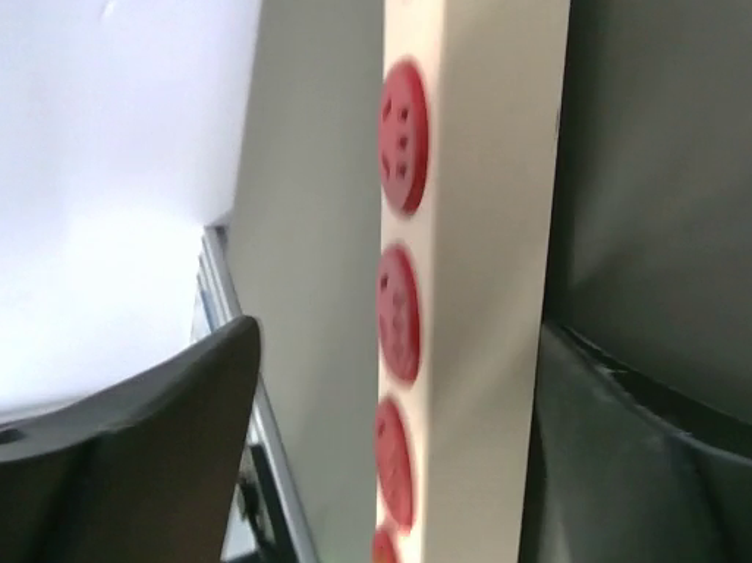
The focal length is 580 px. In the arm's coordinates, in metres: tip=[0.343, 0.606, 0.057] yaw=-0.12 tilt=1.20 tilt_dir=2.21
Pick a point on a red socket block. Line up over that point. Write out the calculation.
Red socket block: pixel (402, 119)
Going straight down, the gripper lands at: (396, 326)
Offset right in the image ≈ 0.013 m
Offset up in the image ≈ 0.052 m
Image right, in the arm's axes = (cos(yaw), sin(yaw)) = (cos(-0.12), sin(-0.12)) = (0.993, -0.120)
Image up, in the arm's axes = (-sin(yaw), cos(yaw)) = (0.120, 0.993)
Move = offset right × image right + offset up × image up = 0.013 × (0.993, -0.120) + 0.052 × (0.120, 0.993) = (0.019, 0.050) m
Goal = tip + move = (0.343, 0.606) + (0.019, 0.050) = (0.362, 0.656) m
Distance to move = √(0.019² + 0.050²) = 0.053 m
Lined up before moving (within 0.02 m)? 0.053 ≥ 0.02, so no
